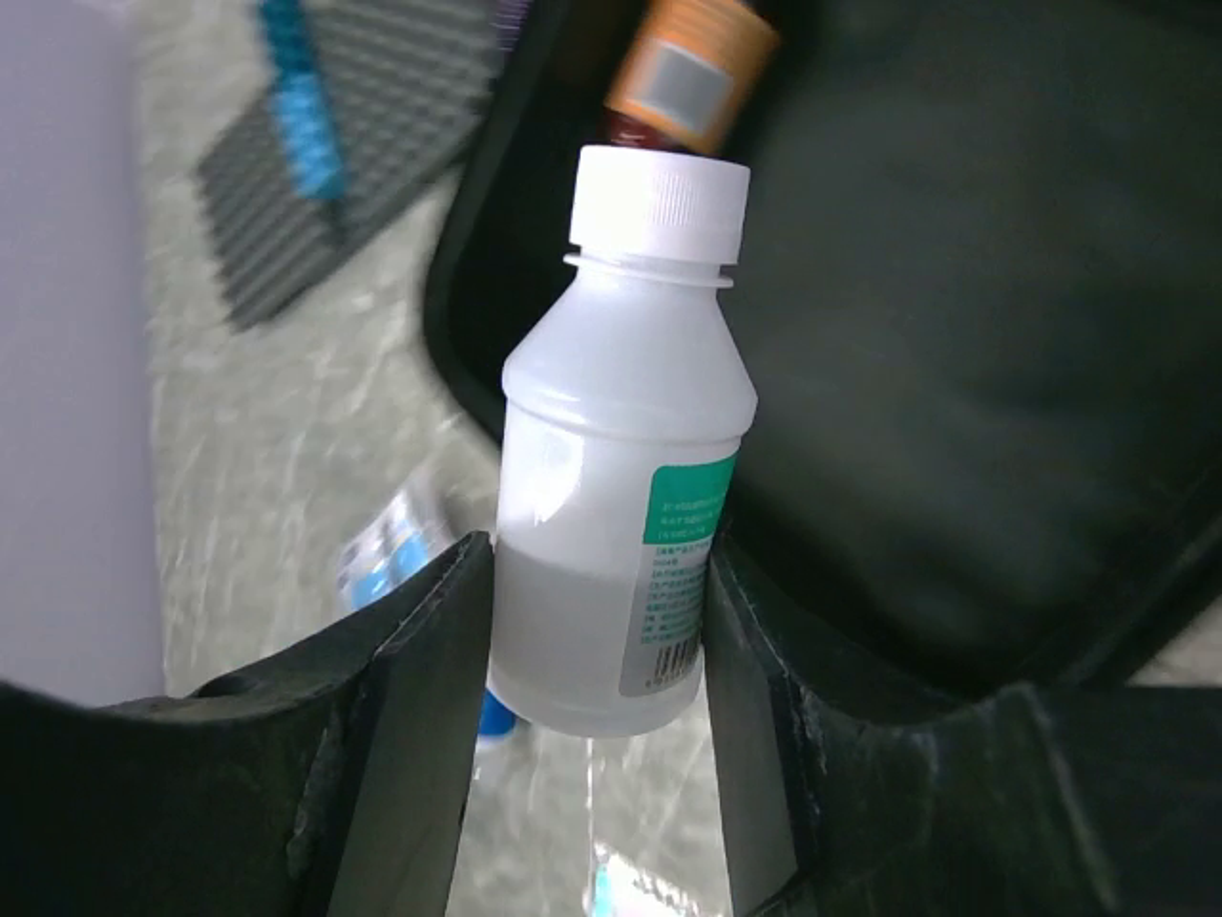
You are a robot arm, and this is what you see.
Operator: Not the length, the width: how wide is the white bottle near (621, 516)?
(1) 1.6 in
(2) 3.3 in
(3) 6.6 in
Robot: 1
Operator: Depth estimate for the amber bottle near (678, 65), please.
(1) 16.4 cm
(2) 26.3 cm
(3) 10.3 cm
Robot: 2
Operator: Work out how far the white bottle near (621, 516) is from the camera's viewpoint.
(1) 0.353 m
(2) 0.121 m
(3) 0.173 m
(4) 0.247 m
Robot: 2
